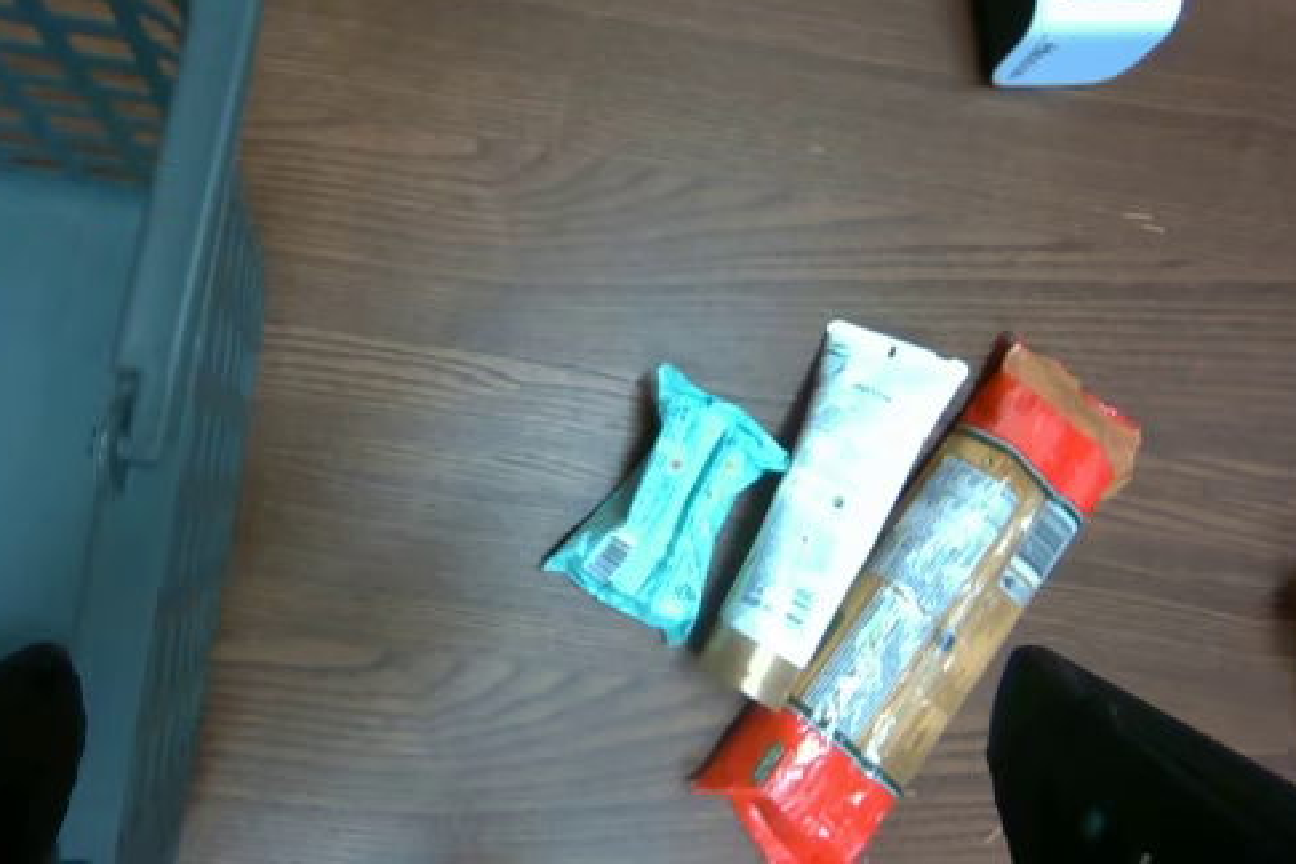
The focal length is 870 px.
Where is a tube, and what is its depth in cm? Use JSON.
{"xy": [889, 382], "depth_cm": 46.6}
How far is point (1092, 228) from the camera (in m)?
0.523
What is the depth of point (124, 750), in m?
0.197
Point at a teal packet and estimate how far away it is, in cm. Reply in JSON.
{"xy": [636, 556], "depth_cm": 43.9}
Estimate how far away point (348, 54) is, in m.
0.490
